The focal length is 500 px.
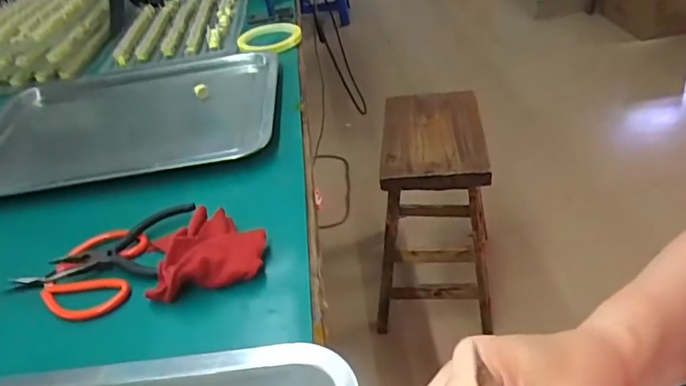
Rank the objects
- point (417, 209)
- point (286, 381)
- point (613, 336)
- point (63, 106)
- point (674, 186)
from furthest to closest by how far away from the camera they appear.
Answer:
point (674, 186), point (417, 209), point (63, 106), point (286, 381), point (613, 336)

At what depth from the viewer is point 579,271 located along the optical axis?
1871 millimetres

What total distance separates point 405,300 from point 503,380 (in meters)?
0.932

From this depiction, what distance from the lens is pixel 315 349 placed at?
30.8 centimetres

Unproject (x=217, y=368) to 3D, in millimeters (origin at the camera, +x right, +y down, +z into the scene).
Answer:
(-76, 107, 307)

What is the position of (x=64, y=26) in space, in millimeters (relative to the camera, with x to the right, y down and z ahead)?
(-420, -251, 760)

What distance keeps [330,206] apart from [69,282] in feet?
3.810

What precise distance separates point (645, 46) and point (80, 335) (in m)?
2.360

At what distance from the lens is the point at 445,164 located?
93.0 centimetres

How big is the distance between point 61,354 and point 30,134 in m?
0.382

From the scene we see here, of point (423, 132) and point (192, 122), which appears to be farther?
point (423, 132)

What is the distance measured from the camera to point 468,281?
1.123 meters

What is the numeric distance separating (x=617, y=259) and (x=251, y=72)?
5.532 ft

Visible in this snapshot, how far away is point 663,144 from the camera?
185.3 cm

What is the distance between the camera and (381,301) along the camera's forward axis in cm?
113.4

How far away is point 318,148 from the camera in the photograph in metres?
1.736

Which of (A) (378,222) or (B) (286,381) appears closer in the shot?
(B) (286,381)

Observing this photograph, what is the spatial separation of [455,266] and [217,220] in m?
0.784

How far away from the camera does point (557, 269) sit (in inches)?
73.91

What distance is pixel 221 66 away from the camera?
701mm

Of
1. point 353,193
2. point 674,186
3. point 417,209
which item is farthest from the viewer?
point 674,186

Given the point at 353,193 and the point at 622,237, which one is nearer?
the point at 353,193

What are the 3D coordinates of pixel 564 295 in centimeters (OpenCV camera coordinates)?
(82.3, 37.9, 187.3)
